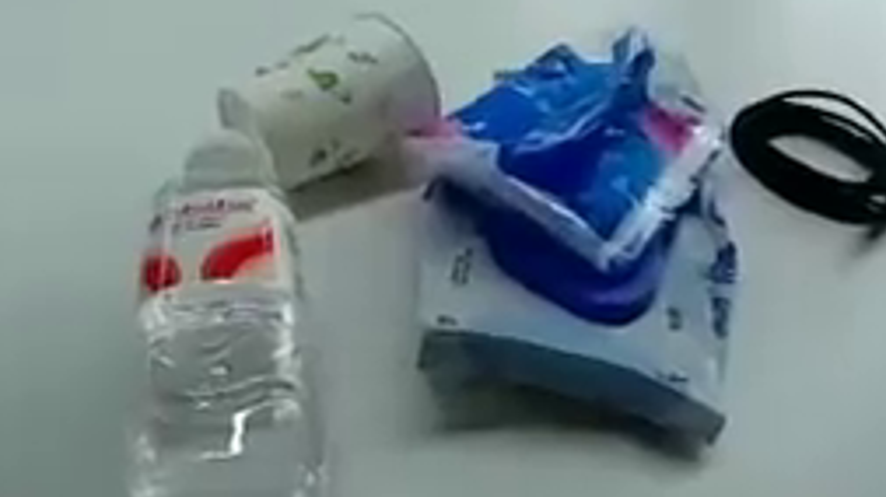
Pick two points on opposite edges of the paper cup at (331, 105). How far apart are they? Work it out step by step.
Actual size ~ 5.9 cm
Endpoints: (301, 44), (361, 163)
Size in the image = sqrt((361 - 301)**2 + (163 - 44)**2) = 133 px
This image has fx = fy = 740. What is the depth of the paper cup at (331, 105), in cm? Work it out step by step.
Distance = focal length * actual size / size in the image = 740 * 5.9 / 133 = 32.8 cm
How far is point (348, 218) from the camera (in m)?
0.322
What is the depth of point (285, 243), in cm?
23.2
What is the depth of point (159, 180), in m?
0.348
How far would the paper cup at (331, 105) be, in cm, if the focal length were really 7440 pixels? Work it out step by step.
Distance = focal length * actual size / size in the image = 7440 * 5.9 / 133 = 330.0 cm
